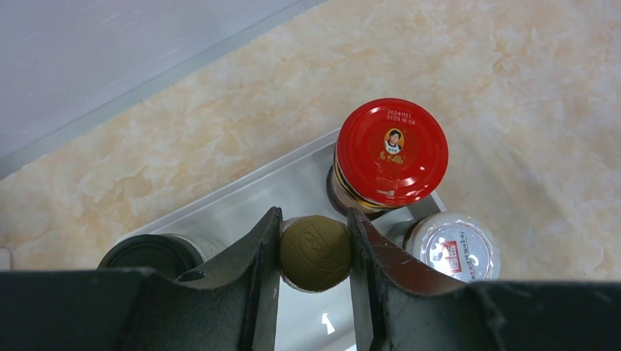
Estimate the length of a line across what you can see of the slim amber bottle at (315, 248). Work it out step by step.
Actual size ≈ 2.9 cm
Opposite edges: (315, 215), (315, 292)
Size in the image = 292 − 215 = 77 px
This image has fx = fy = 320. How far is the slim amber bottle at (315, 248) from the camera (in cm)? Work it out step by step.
Depth = focal length × actual size ÷ size in the image = 320 × 2.9 ÷ 77 = 12.1 cm
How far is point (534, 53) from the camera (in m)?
0.36
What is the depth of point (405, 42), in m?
0.36
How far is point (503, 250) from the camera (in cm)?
31.2
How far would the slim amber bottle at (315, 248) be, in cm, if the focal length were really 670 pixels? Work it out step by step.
Depth = focal length × actual size ÷ size in the image = 670 × 2.9 ÷ 77 = 25.2 cm
